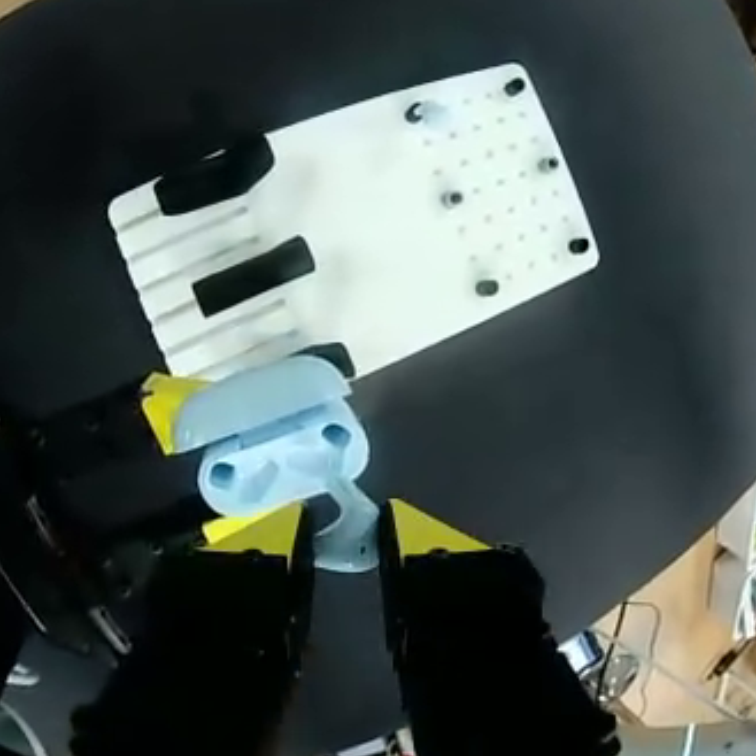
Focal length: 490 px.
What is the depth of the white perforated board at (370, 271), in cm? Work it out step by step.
Physical size ≈ 15.8 cm
Edge pixels: (308, 120), (405, 356)
Size in the image = √((405 − 308)² + (356 − 120)²) = 255 px
Depth = focal length × physical size / size in the image = 490 × 15.8 / 255 = 30.4 cm
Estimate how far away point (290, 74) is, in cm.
27.8
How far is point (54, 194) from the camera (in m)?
0.253
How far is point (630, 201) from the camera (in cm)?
33.7
